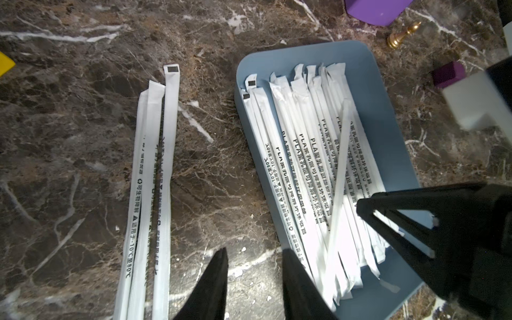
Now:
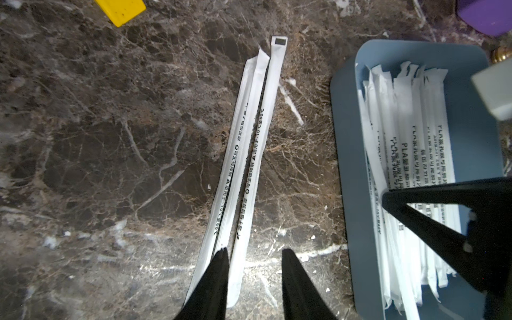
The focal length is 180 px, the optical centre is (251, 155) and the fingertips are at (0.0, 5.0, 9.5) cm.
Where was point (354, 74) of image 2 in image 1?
[238, 88]
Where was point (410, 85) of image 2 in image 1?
[310, 84]
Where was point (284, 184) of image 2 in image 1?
[202, 205]
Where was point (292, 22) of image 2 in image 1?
[185, 48]
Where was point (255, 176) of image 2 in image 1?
[166, 204]
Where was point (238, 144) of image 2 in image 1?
[141, 177]
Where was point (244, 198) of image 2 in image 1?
[157, 230]
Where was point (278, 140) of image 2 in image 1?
[188, 163]
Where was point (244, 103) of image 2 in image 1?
[142, 136]
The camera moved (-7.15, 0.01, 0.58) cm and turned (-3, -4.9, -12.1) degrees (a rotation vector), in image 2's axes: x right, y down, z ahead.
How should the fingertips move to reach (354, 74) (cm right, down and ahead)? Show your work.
Match in image 1: (238, 88)
Lens distortion: small
Without the rotation = (238, 88) rotated by (3, 4.9, 12.1) degrees = (269, 77)
Parallax in x = 269 − 354 = -85 px
Pixels from centre = 269 − 251 = 18 px
Depth = (focal length × move right − pixels from centre × move ahead) ÷ parallax = (180 × (-7.15) − 18 × 0.58) ÷ (-85) = (-1287 − 10.44) ÷ (-85) = -1297.44 ÷ (-85) = 15.3 cm
Right of the camera ≈ 8.8 cm
Down from the camera ≈ -6.4 cm
Offset = (right, down, depth) − fingertips = (8.8, -6.4, 15.3) − (0.0, 5.0, 9.5) = (8.8, -11.4, 5.8) cm
Between the fingers? no
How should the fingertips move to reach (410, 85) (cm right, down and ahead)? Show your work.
Match in image 1: (310, 84)
Lens distortion: small
Without the rotation = (310, 84) rotated by (3, 4.9, 12.1) degrees = (345, 87)
Parallax in x = 345 − 410 = -65 px
Pixels from centre = 345 − 251 = 94 px
Depth = (focal length × move right − pixels from centre × move ahead) ÷ parallax = (180 × (-7.15) − 94 × 0.58) ÷ (-65) = (-1287 − 54.52) ÷ (-65) = -1341.52 ÷ (-65) = 20.6 cm
Right of the camera ≈ 18.3 cm
Down from the camera ≈ -7.6 cm
Offset = (right, down, depth) − fingertips = (18.3, -7.6, 20.6) − (0.0, 5.0, 9.5) = (18.3, -12.6, 11.1) cm
Between the fingers? no
